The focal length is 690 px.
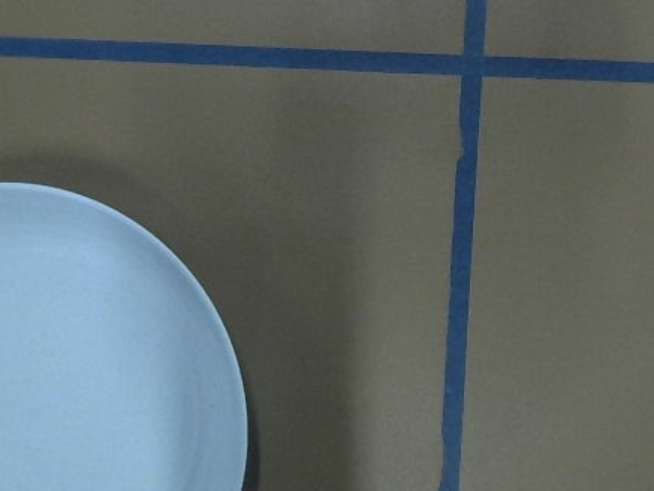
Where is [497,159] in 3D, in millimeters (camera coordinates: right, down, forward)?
(83, -42, 331)

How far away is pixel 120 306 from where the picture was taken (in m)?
0.352

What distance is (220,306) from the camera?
35.2 cm

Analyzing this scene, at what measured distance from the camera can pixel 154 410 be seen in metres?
0.353

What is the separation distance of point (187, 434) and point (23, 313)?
0.334 feet

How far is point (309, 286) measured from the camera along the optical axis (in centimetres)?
34.6

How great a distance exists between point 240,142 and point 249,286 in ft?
0.235

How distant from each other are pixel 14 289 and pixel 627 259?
302 mm

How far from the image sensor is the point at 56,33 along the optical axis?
354 mm

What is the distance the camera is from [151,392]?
353 mm

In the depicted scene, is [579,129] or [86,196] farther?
[86,196]

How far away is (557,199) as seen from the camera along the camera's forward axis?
0.328 metres

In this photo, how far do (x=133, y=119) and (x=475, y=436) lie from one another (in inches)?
9.07

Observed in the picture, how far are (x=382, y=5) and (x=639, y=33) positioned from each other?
12.6 centimetres

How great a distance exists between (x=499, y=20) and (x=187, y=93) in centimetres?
15.8

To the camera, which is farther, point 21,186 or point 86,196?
point 86,196

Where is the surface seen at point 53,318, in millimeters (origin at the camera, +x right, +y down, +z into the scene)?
(-135, 35, 358)

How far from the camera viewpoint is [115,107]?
1.157ft

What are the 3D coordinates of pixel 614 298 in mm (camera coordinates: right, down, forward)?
(139, 26, 327)

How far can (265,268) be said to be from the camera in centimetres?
34.8

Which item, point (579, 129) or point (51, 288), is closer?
point (579, 129)
